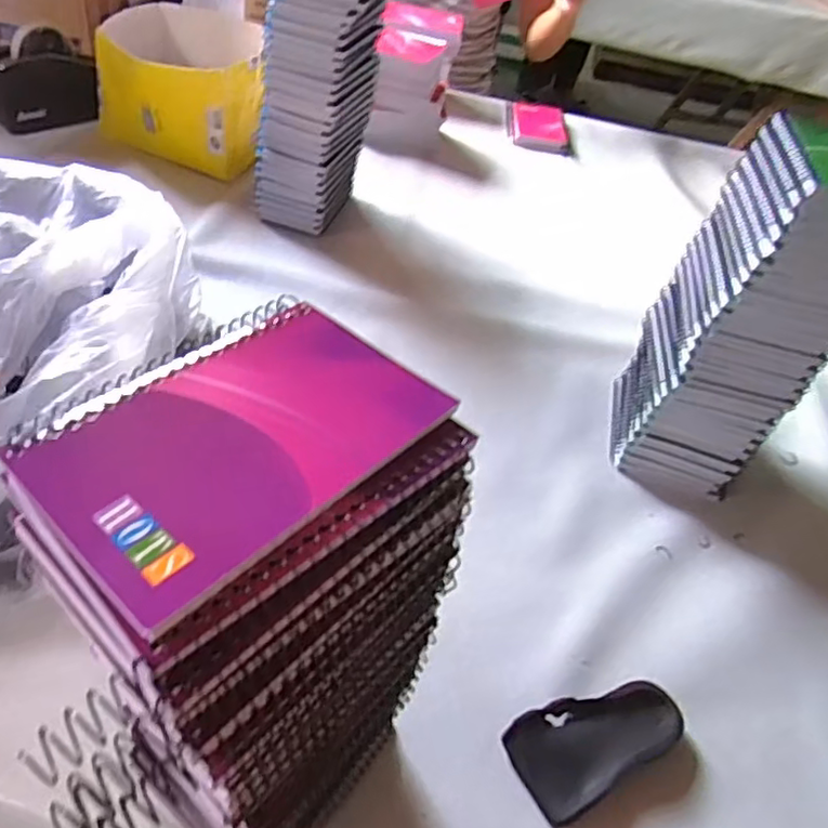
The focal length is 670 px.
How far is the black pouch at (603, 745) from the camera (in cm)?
43.8
